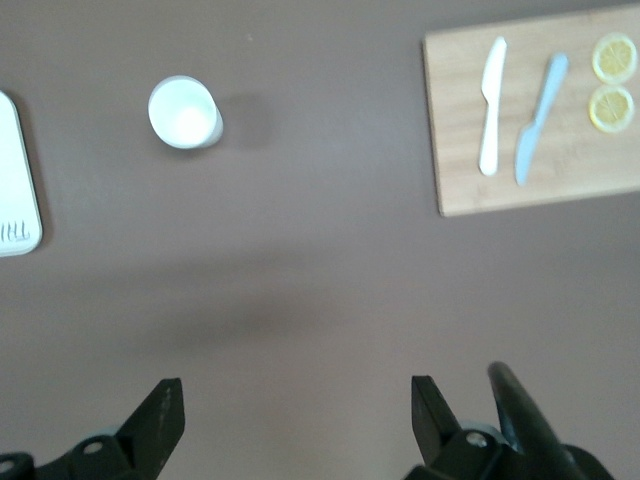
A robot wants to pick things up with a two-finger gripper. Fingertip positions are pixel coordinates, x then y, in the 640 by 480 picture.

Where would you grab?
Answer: [[175, 150], [210, 86]]

